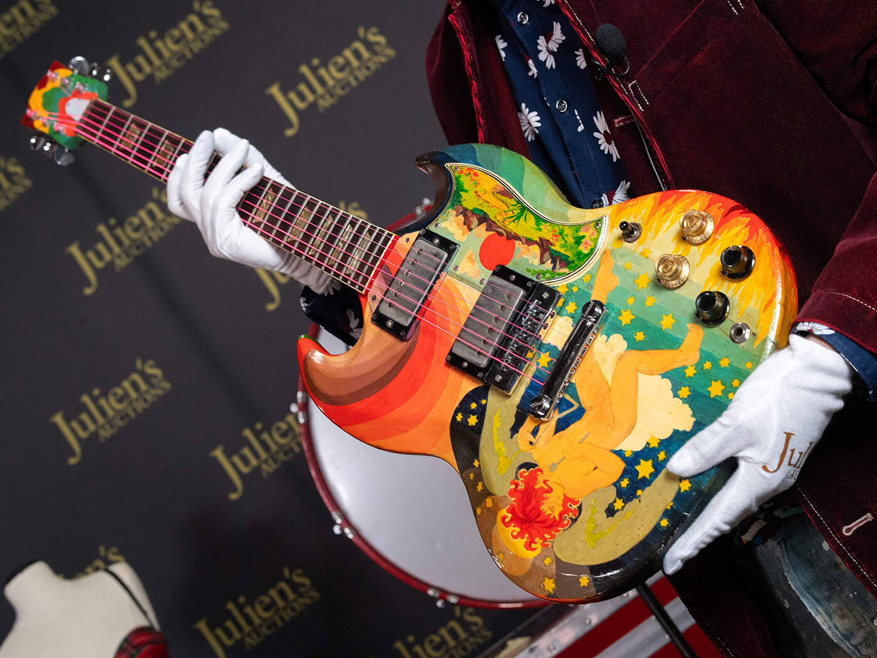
Query: Estimate the distance that separates the painted electric guitar at pixel x=517, y=336 and the red drum hoop at pixel x=379, y=502. Answer in centimetres.
Result: 33.8
Query: checking depth order, the white glove at pixel x=762, y=437 or the red drum hoop nearer the camera?
Result: white glove
Query: Tell me how long the white glove at pixel x=762, y=437 is, end to end. Answer in centimetres.
Result: 22.3
Query: Along the viewing direction, how far away is the painted electric guitar? Answer in centimetres.
Result: 76.6
